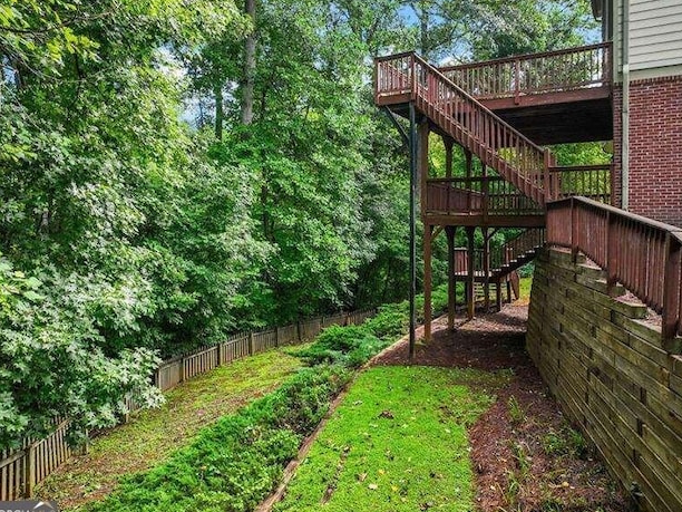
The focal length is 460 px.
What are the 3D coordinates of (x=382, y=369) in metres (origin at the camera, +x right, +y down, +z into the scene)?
(0.78, 2.14, 8.71)

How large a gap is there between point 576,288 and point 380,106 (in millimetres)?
5693

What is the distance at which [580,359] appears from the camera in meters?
5.58

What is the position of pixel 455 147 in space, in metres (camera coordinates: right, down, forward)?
(5.88, -5.56, 23.99)

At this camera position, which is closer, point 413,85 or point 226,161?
point 413,85

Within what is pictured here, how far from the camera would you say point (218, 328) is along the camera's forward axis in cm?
1198

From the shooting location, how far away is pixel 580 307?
5744mm

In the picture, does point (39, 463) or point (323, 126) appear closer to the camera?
point (39, 463)

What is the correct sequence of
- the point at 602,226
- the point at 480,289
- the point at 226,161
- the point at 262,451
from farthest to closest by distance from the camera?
the point at 480,289 → the point at 226,161 → the point at 262,451 → the point at 602,226

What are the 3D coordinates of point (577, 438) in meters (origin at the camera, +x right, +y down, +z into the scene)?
(2.65, 2.05, 5.20)

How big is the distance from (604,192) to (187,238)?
867cm

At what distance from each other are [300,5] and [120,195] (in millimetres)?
11846

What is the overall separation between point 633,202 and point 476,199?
3.44m

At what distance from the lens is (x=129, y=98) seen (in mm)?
6304

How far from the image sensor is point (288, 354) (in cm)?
1325

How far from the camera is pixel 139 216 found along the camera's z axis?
6.29 metres

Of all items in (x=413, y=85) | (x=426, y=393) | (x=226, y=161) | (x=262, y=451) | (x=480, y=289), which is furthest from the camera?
(x=480, y=289)

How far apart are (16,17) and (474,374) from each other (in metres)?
7.94

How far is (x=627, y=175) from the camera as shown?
28.2ft

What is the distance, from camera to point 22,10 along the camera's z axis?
534 centimetres

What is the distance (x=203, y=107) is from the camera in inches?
778

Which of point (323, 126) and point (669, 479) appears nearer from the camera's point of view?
point (669, 479)

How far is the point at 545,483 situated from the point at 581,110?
27.4 ft
